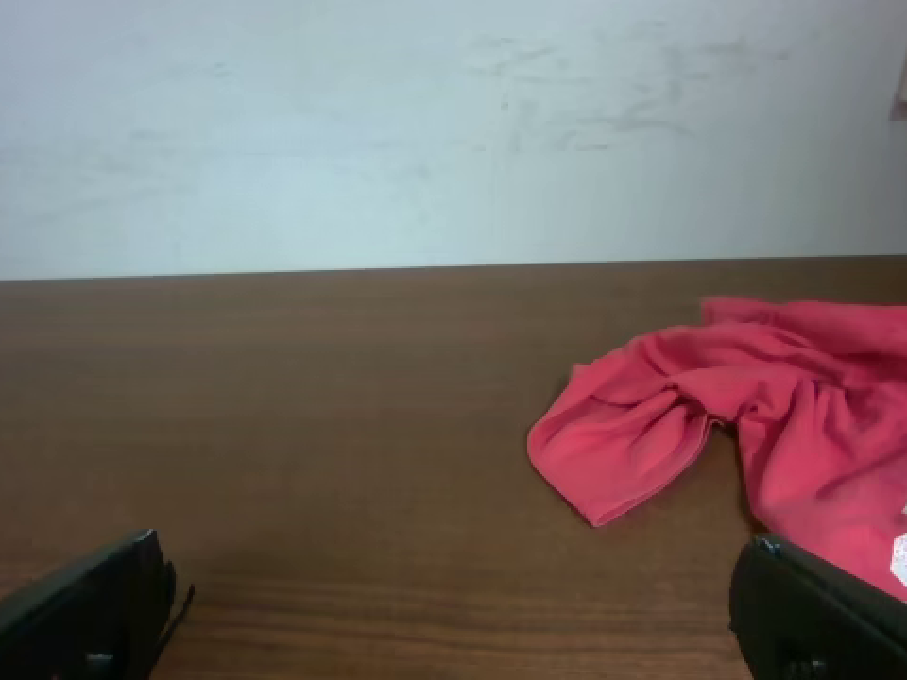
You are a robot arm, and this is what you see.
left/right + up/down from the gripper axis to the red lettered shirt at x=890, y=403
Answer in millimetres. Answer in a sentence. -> Aligning the claw with the red lettered shirt at x=890, y=403 in the gripper's own frame takes 237 millimetres to the right and 97 millimetres down.
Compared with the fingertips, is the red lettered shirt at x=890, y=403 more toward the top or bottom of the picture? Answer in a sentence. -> The red lettered shirt at x=890, y=403 is closer to the top edge than the fingertips.
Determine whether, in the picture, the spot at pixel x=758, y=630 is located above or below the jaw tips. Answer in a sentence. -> In the picture, the spot at pixel x=758, y=630 is below the jaw tips.
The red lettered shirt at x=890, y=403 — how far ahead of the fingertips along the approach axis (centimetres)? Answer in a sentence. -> The red lettered shirt at x=890, y=403 lies ahead of the gripper tips, along the gripper axis, by 21.5 centimetres.
